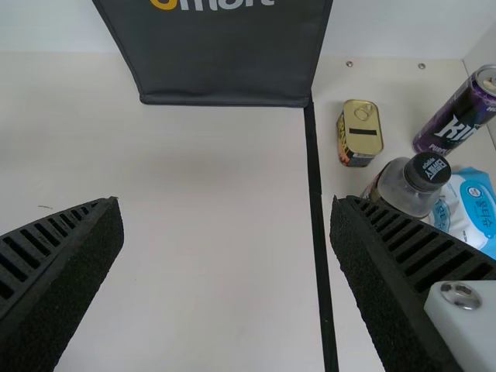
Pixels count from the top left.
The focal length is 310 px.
Question: I'd like to know the width of the yellow can seen at (361, 128). I need it in centimetres.
Answer: 6.7

Question: Would you say the black-capped bottle seen at (411, 187) or the blue-white pack seen at (471, 211) is farther from the camera?
Answer: blue-white pack

Question: Estimate the physical length of the yellow can seen at (361, 128) from the picture. I need it in centimetres.
Answer: 11.2

